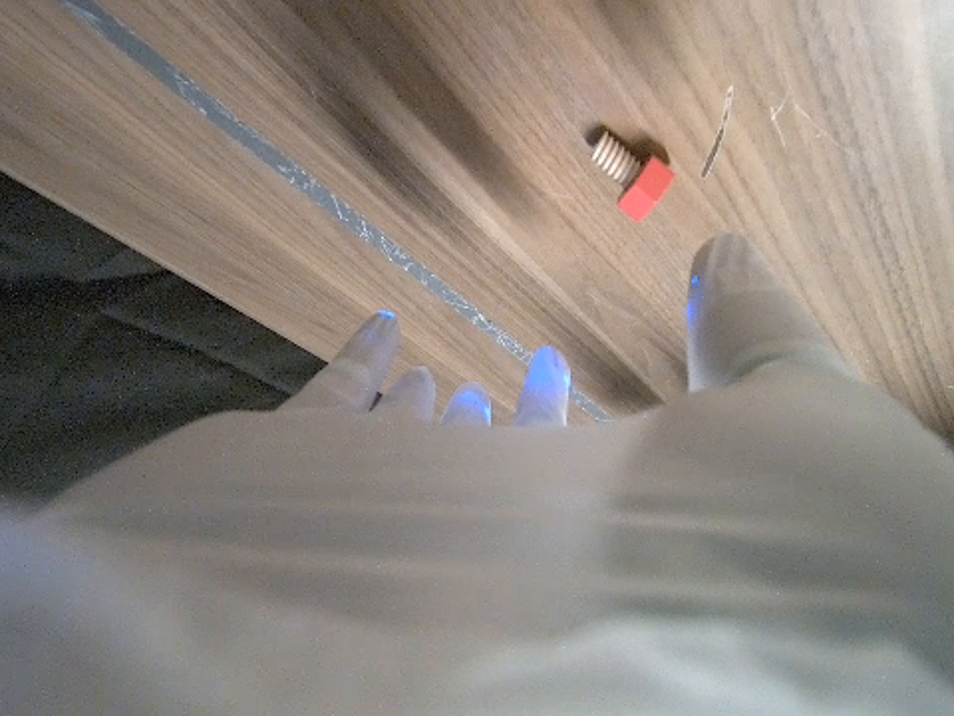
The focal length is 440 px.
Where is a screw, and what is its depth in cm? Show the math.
Pixel: (646, 176)
Opposite edges: (592, 156), (660, 197)
Apparent size = √((660 - 592)² + (197 - 156)²) = 79 px
Real size ≈ 3.3 cm
Depth = focal length × real size / apparent size = 440 × 3.3 / 79 = 18.4 cm
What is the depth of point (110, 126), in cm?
27.1
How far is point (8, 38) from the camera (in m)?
0.23
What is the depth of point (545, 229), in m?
0.24
